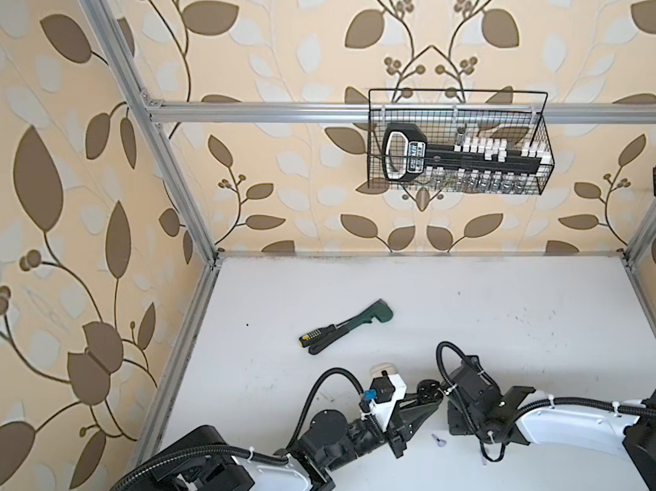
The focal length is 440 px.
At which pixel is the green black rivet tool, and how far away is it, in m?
(380, 311), 1.087 m
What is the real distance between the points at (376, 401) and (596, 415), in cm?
30.0
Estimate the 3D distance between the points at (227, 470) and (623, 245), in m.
1.18
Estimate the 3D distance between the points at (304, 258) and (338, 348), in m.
0.32
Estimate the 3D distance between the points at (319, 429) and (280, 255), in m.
0.69
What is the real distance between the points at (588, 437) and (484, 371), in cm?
29.9
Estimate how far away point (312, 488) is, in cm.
64.1
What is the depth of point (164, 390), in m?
1.02
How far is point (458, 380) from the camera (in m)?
0.71
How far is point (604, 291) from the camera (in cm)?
114.6
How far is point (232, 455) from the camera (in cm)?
50.4
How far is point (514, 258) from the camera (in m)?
1.23
